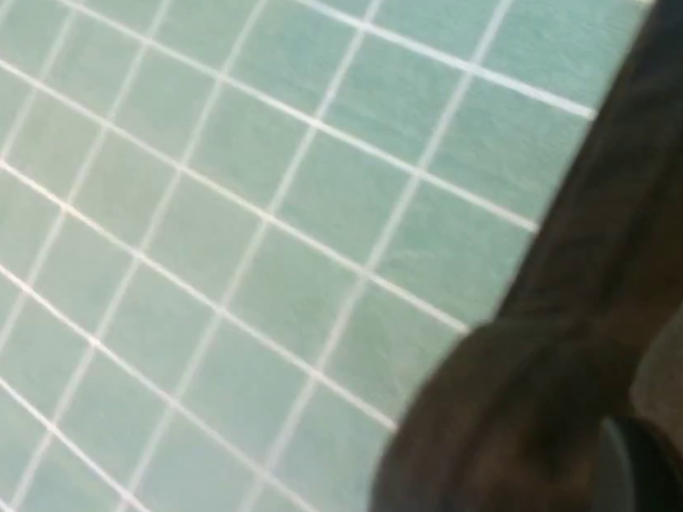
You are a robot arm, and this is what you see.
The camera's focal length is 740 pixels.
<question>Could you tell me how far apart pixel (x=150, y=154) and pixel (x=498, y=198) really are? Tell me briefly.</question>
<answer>15.6 centimetres or so.</answer>
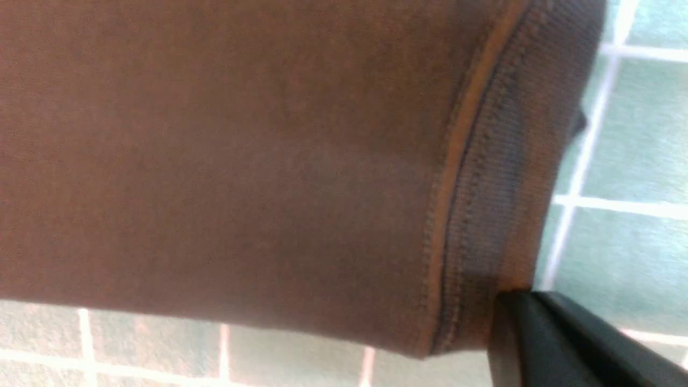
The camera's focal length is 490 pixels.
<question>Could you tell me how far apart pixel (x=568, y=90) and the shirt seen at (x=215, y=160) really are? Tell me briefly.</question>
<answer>8.9 centimetres or so.</answer>
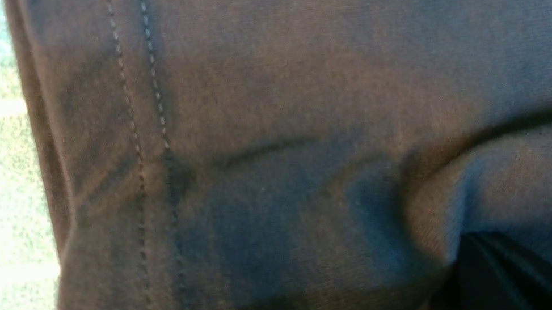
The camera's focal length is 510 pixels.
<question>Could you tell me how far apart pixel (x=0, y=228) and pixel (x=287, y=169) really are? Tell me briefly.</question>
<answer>6.2 centimetres or so.</answer>
